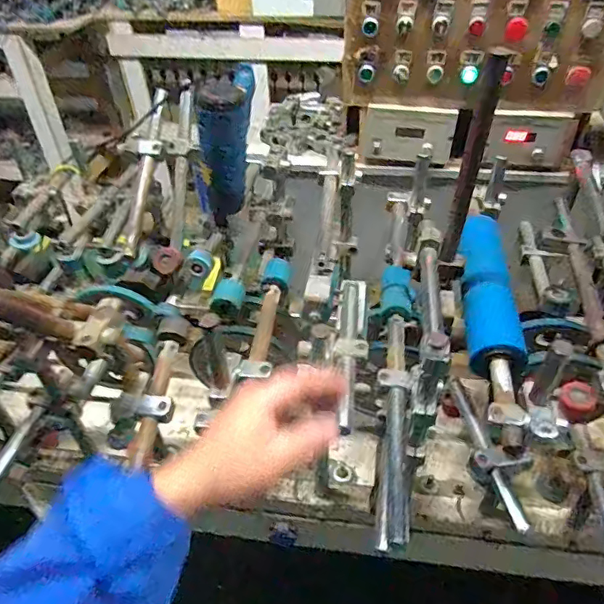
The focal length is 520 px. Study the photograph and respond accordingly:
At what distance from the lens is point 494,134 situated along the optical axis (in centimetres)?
101.8

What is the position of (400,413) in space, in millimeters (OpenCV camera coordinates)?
(128, 145, 669)

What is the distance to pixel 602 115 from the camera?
3.846 feet

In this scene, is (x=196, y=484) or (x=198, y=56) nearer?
(x=196, y=484)

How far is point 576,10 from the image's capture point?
2.948 ft

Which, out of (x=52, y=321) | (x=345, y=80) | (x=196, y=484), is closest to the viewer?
(x=196, y=484)

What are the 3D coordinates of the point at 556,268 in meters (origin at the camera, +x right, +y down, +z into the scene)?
(0.526, -0.070, 1.065)

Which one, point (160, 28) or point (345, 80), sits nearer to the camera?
point (345, 80)

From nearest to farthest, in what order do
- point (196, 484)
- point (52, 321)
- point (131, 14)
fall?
point (196, 484)
point (52, 321)
point (131, 14)

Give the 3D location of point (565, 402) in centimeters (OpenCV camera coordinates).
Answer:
(39.4, 15.1, 77.2)

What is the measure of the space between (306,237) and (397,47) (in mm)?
408

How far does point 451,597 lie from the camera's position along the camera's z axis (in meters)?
1.37

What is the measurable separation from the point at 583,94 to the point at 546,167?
0.477 feet

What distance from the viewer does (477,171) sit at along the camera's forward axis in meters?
1.00

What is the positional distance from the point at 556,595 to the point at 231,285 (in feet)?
3.78

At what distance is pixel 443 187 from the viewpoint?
101.6 cm

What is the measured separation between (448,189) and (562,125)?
25.6 centimetres

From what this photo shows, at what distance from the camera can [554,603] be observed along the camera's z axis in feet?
4.22

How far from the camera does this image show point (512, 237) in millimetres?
1148

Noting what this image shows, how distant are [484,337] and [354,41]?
63.6cm

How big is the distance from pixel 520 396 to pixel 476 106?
1.982 ft

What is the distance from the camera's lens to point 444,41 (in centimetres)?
96.0

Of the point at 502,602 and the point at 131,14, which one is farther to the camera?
the point at 131,14
